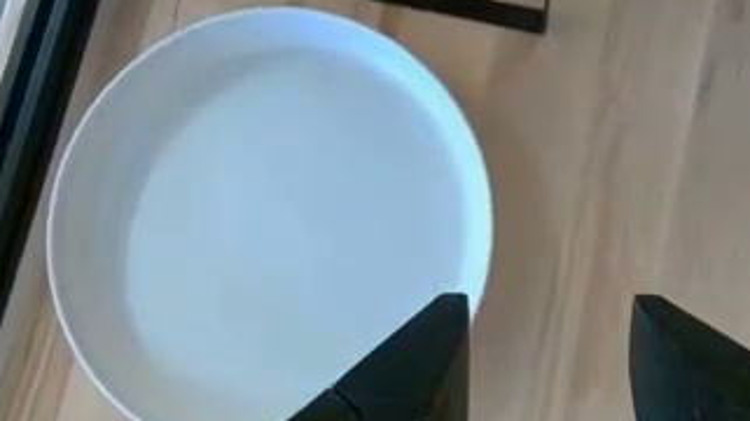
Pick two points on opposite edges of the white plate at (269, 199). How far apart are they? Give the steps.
Real size ~ 18.9 cm
Opposite edges: (61, 327), (450, 98)
Size in pixels = sqrt((450 - 61)**2 + (327 - 98)**2) = 451 px
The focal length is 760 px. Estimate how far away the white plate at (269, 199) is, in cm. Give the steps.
Depth = focal length * real size / size in pixels = 760 * 18.9 / 451 = 31.8 cm
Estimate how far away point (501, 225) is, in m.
0.328
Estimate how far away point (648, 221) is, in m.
0.325
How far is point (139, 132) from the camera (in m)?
0.334
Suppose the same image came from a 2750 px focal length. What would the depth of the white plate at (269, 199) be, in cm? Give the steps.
Depth = focal length * real size / size in pixels = 2750 * 18.9 / 451 = 115.2 cm
